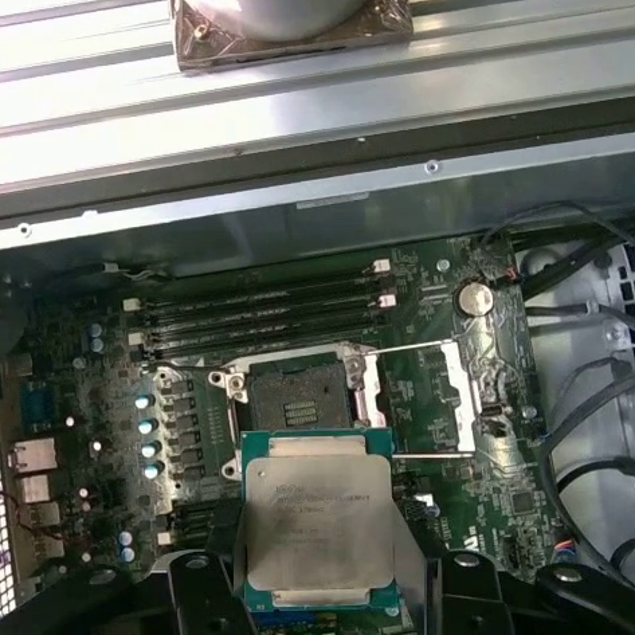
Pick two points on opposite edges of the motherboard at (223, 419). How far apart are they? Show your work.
Real size ≈ 30.7 cm
Endpoints: (14, 429), (538, 406)
Size in pixels = √((538 - 14)² + (429 - 406)²) = 525 px
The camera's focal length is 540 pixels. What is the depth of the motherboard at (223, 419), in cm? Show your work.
Depth = focal length · real size / size in pixels = 540 · 30.7 / 525 = 31.6 cm
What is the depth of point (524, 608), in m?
0.101
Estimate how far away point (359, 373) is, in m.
0.313
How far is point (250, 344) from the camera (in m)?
0.321
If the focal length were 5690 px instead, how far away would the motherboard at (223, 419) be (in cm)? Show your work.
Depth = focal length · real size / size in pixels = 5690 · 30.7 / 525 = 332.7 cm
